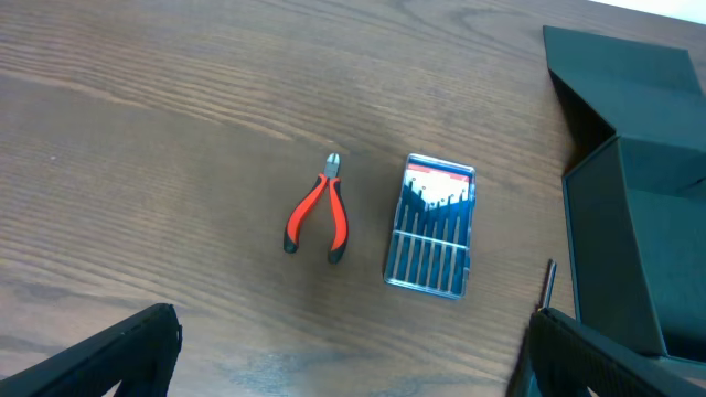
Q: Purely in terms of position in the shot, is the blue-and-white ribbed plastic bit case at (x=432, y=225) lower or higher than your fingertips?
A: In the shot, the blue-and-white ribbed plastic bit case at (x=432, y=225) appears higher than the fingertips.
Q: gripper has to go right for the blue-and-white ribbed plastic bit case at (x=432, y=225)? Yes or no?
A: Yes.
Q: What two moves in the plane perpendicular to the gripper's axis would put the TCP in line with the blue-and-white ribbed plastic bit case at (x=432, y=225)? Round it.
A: It's 3 in right and 4 in down.
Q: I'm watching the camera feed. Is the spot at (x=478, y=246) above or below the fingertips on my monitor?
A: The spot at (x=478, y=246) appears above the fingertips in the 2D image.
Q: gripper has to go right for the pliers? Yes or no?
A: No.
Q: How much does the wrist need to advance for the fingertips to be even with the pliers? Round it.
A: Roughly 9 in ahead of the tips.
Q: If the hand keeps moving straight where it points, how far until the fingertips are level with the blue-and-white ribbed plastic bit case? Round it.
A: Something like 9 in.
